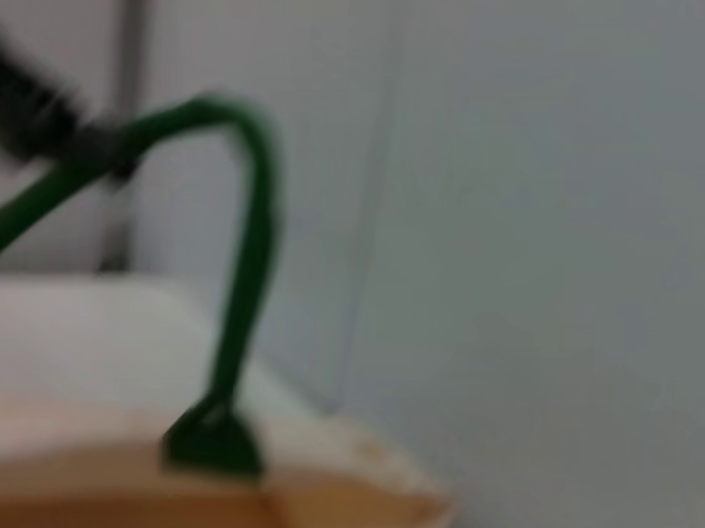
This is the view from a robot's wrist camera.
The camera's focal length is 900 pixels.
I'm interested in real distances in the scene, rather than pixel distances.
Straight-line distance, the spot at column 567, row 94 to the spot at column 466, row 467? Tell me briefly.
Around 0.228 meters.

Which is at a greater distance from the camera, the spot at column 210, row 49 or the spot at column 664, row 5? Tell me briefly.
It's the spot at column 210, row 49.

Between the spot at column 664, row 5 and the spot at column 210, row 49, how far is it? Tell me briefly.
It's about 0.483 meters.

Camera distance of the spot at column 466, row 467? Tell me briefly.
About 0.539 meters.

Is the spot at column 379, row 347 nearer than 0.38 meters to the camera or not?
no

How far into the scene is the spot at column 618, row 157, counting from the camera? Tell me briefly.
It's roughly 0.441 meters from the lens.

